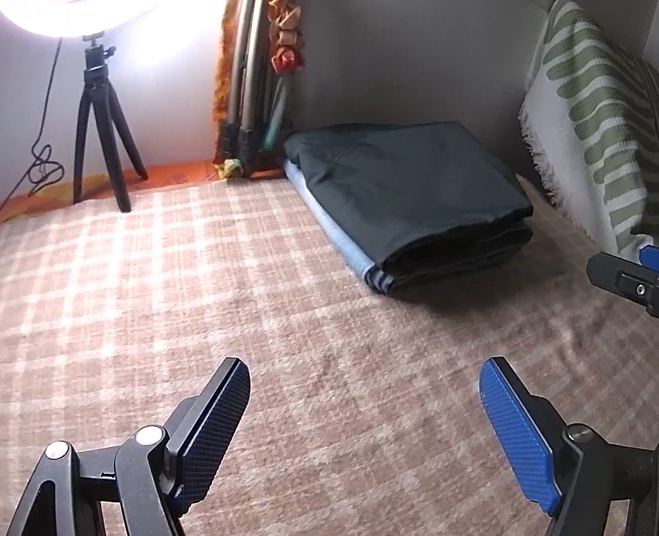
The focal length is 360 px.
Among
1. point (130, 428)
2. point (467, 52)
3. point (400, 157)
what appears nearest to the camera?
point (130, 428)

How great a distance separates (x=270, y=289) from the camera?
0.306 metres

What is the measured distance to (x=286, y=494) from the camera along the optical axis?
0.181m

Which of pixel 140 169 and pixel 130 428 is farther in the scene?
pixel 140 169

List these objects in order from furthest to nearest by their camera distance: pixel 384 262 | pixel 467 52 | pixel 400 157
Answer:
1. pixel 467 52
2. pixel 400 157
3. pixel 384 262

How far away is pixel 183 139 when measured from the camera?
17.79 inches

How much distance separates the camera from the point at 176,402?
0.708ft

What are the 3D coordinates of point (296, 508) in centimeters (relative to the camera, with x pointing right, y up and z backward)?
(-2.3, -14.1, -17.5)

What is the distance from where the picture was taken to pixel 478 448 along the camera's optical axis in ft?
0.697

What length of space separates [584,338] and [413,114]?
47.3 centimetres

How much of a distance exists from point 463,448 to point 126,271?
318mm

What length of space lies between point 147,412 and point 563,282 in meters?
0.456

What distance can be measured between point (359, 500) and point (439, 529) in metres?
0.054

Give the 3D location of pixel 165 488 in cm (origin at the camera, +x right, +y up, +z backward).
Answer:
(-3.7, -4.7, -6.1)

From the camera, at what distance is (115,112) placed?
339 mm

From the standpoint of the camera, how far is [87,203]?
35.7cm

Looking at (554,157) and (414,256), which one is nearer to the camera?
(414,256)

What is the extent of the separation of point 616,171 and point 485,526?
58.6cm

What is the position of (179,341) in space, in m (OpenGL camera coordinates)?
(-0.116, -0.055, -0.253)

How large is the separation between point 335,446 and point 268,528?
2.78 inches

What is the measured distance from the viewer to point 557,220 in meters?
0.518

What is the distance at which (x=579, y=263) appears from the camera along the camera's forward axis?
424 mm

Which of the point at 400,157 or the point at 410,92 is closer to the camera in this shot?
the point at 400,157
